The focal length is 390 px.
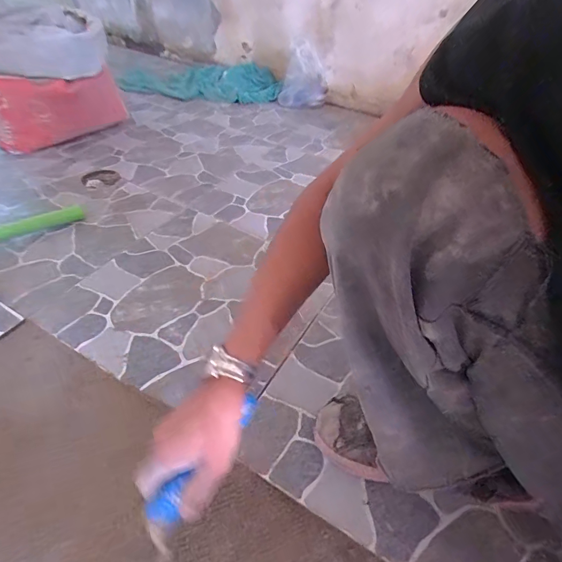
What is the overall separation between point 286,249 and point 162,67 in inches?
47.33

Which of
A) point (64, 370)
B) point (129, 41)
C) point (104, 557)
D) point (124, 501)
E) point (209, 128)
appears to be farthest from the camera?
point (129, 41)

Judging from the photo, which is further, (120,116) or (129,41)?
(129,41)

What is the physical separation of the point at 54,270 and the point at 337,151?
0.787 metres

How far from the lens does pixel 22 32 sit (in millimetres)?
821

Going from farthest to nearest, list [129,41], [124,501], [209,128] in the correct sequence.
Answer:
[129,41] > [209,128] > [124,501]

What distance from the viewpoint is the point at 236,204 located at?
0.894 meters

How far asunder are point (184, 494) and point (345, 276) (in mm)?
271

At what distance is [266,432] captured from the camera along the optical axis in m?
0.528

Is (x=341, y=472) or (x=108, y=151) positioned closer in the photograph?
(x=341, y=472)

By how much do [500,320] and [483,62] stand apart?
159 millimetres

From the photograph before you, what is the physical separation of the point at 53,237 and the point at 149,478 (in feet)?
1.922

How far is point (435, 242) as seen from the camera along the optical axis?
0.658 ft

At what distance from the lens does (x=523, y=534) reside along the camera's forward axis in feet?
1.496

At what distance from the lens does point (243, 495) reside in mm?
473

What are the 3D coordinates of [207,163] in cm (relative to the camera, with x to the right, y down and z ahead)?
(-18.7, -30.0, 98.5)

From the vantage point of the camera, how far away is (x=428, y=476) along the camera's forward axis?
1.272ft

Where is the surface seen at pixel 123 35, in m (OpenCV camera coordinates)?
(-0.557, -0.869, 1.361)

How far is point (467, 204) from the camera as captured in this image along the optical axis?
0.191 metres

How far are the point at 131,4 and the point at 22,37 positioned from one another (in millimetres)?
580

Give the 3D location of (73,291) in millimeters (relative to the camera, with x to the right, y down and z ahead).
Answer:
(-373, 19, 690)

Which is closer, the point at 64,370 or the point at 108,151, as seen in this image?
the point at 64,370

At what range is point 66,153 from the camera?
0.982 metres
